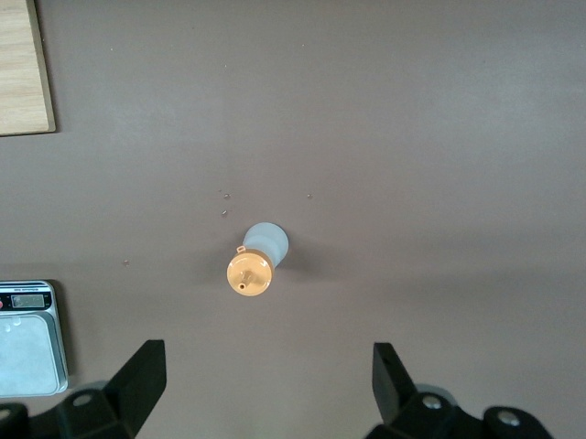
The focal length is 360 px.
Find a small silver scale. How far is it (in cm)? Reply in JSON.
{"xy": [33, 368], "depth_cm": 59.0}
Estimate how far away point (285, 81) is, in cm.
52.6
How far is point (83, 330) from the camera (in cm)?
61.5
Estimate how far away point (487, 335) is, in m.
0.575
